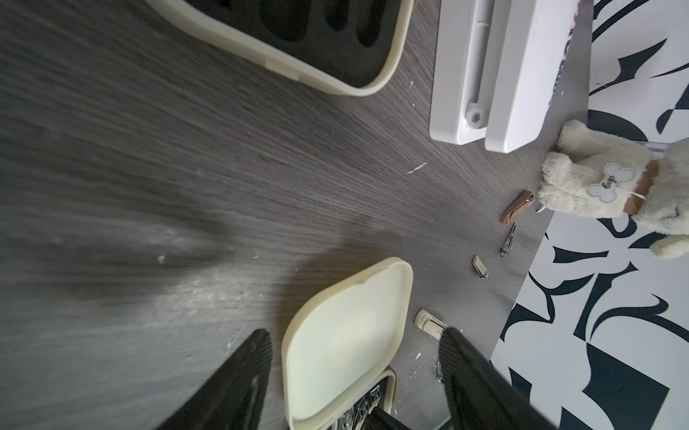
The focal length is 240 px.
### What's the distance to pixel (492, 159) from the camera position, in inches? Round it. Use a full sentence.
The distance from the camera to pixel (492, 159) is 11 inches.

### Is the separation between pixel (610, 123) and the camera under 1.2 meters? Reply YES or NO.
YES

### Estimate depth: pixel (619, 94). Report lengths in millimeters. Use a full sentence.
In this image, the depth of pixel (619, 94) is roughly 497 millimeters.

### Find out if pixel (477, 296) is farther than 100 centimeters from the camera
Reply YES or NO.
NO

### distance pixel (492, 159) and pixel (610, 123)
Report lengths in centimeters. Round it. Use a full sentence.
Measured in 3D, the distance from pixel (492, 159) to pixel (610, 123) is 56 centimeters.

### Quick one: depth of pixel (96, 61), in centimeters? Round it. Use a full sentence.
Seen from the camera, pixel (96, 61) lies at a depth of 7 centimeters.

